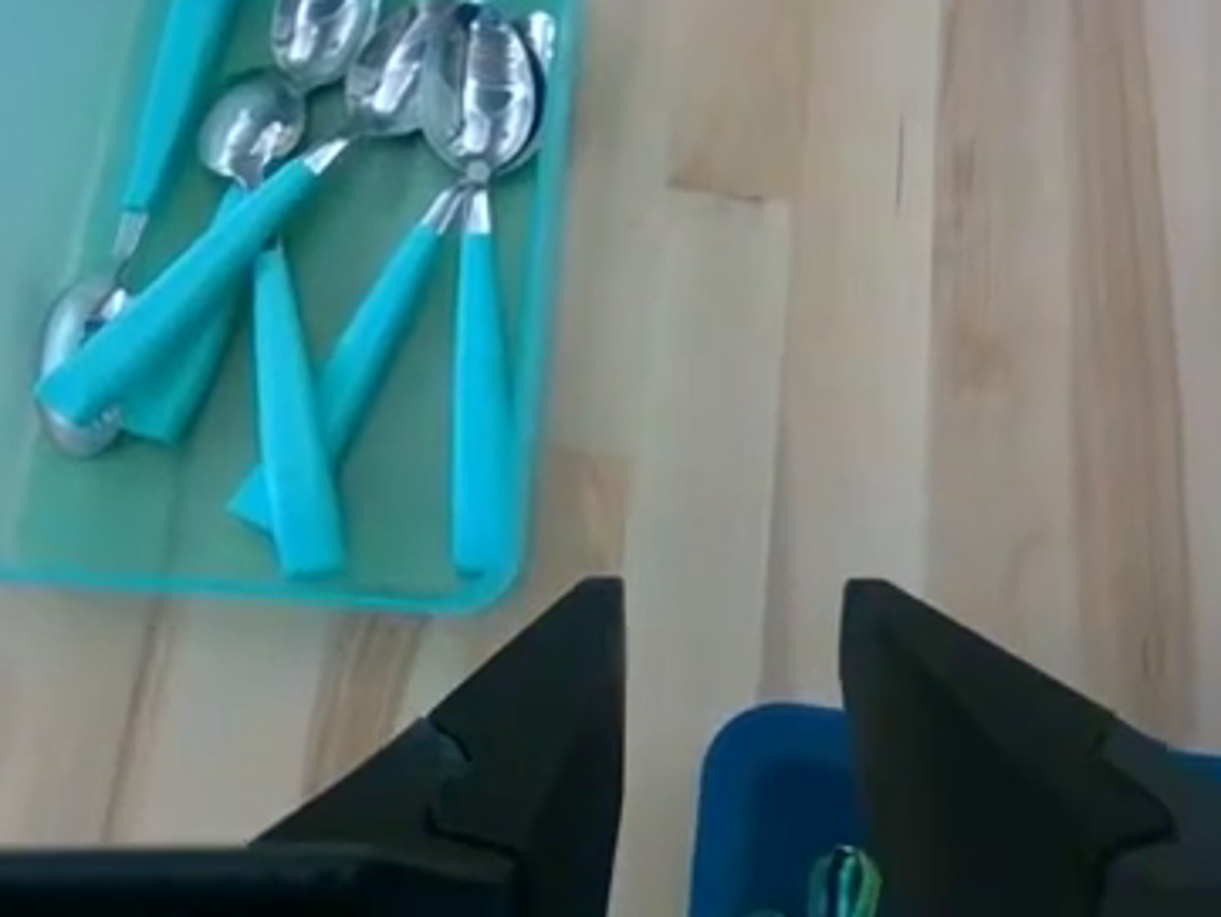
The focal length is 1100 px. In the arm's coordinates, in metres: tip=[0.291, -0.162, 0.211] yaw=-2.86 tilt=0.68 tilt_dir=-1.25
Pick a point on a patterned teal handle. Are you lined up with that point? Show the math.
Patterned teal handle: at (478, 319)
Where the gripper would land, going straight down: (694, 747)
Offset right in the image ~ -0.065 m
Offset up in the image ~ 0.128 m
Image right, in the arm's axes = (cos(yaw), sin(yaw)) = (cos(-2.86), sin(-2.86)) = (-0.961, -0.278)
Image up, in the arm's axes = (-sin(yaw), cos(yaw)) = (0.278, -0.961)
Move = offset right * image right + offset up * image up = -0.065 * (-0.961, -0.278) + 0.128 * (0.278, -0.961) = (0.098, -0.105) m
Goal = tip + move = (0.291, -0.162) + (0.098, -0.105) = (0.389, -0.267) m
Length of the move = sqrt(0.098**2 + (-0.105)**2) = 0.144 m
Lined up (within 0.02 m)? 0.144 >= 0.02, so no
